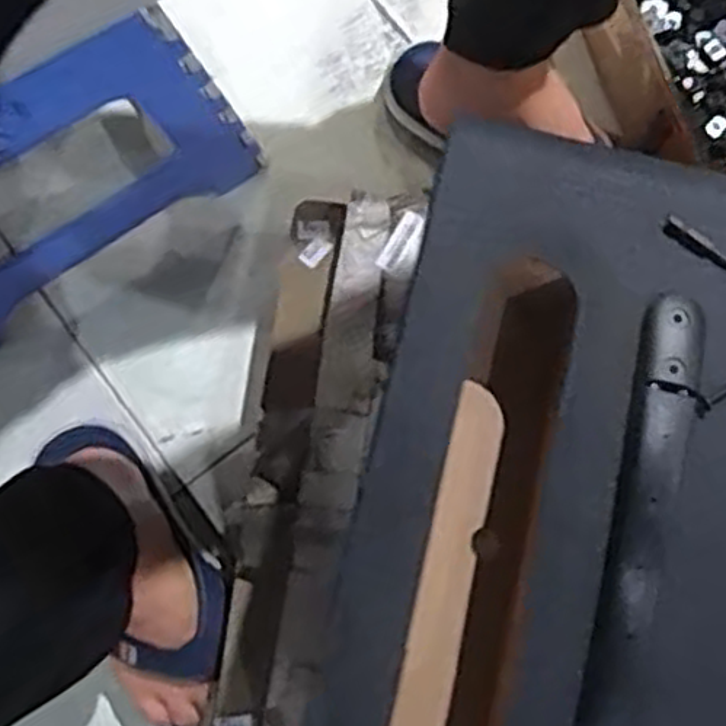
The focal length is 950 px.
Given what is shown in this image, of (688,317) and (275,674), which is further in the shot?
(275,674)

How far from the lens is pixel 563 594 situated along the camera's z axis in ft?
1.444

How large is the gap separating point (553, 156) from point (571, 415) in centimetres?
13.5

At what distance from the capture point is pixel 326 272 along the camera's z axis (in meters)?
0.762

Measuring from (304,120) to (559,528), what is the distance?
55.5 centimetres

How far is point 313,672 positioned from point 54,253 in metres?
0.440

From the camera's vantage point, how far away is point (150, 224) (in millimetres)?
864

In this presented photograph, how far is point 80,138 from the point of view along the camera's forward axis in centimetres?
87.5

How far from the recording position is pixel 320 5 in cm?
90.8

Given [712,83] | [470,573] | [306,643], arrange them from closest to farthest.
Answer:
[470,573]
[306,643]
[712,83]

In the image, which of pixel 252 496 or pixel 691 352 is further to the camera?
pixel 252 496

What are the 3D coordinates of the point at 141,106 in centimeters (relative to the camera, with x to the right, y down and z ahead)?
(-19.4, -22.7, 85.6)

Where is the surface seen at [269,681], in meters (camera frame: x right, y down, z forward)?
(-0.060, 0.211, 0.663)

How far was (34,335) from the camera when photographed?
841 mm

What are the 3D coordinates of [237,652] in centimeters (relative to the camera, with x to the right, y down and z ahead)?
(-8.5, 20.0, 69.6)

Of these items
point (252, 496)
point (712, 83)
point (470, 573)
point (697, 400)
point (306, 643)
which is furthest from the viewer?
point (712, 83)

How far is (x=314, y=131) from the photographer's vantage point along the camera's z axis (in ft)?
2.894

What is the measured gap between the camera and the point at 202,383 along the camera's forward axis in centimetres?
83.4

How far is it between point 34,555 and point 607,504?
345mm

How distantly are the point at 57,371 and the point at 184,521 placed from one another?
0.560ft

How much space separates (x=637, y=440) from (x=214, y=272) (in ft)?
1.662

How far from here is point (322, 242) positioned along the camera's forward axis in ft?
2.488

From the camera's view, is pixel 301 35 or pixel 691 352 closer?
pixel 691 352
